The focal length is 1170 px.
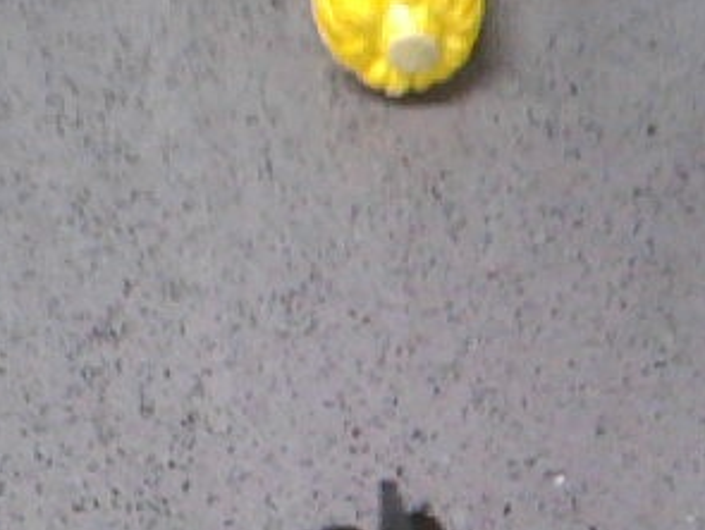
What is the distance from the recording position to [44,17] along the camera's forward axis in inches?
14.98

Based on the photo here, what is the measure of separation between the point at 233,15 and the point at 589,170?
0.13 m

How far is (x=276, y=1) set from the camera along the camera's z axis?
0.39m

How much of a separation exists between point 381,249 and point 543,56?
0.302ft

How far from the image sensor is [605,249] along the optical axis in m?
0.33

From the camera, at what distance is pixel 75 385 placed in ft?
0.98

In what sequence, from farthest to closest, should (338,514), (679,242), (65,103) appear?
(65,103), (679,242), (338,514)

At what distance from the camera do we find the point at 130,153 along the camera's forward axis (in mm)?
346

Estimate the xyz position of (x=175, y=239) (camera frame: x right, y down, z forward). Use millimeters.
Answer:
(-49, -7, 328)

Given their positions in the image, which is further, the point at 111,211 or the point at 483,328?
the point at 111,211

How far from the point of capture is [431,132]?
13.84 inches

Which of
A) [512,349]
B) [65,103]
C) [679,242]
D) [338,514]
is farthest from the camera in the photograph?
[65,103]

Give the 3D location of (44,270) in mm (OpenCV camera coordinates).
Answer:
(-84, 2, 321)

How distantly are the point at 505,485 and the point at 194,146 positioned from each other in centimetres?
13.8

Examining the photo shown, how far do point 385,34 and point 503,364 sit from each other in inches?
3.91

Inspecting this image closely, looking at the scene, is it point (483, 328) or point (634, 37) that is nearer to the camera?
point (483, 328)

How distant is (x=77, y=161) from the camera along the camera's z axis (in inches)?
13.56

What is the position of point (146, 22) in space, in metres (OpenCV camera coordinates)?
(-0.066, -0.077, 0.379)

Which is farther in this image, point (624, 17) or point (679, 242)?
point (624, 17)

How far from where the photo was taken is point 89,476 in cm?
28.5

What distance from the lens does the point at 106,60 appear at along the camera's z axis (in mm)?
369

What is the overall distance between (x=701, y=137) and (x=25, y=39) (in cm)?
21.1

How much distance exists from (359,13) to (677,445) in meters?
0.14
